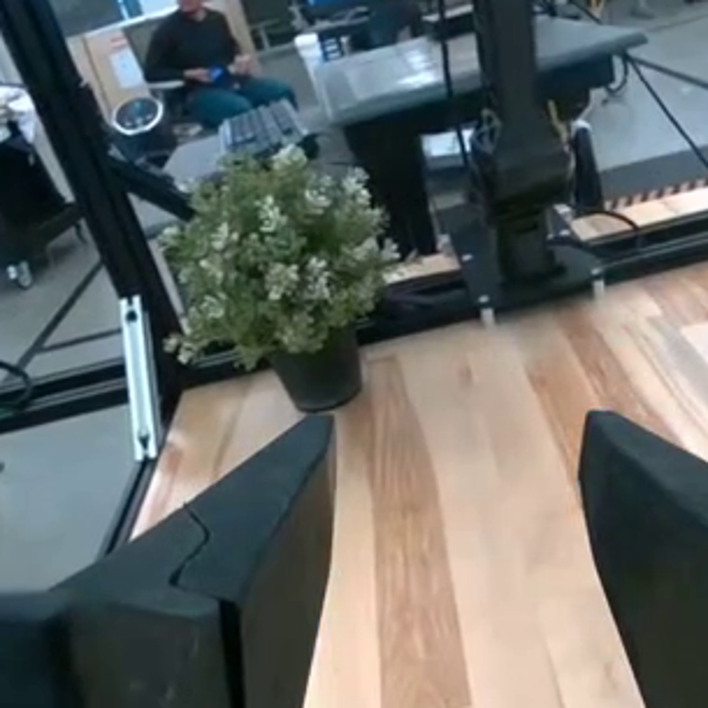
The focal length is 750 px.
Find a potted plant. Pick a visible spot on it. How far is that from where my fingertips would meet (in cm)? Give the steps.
Where the fingertips would meet: pixel (460, 444), depth: about 10.9 cm
Potted plant: pixel (277, 270), depth: about 53.6 cm
Ahead = object depth - fingertip depth = 53.6 - 10.9 = 42.7 cm
Right of the fingertips: about -8.9 cm
Down from the fingertips: about -5.1 cm
Total distance = sqrt(ahead^2 + right^2 + down^2) = sqrt(42.7^2 + (-8.9)^2 + (-5.1)^2) = 43.9 cm
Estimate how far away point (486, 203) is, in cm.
68.7
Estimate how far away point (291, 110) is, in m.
1.419
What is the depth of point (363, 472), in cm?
56.3
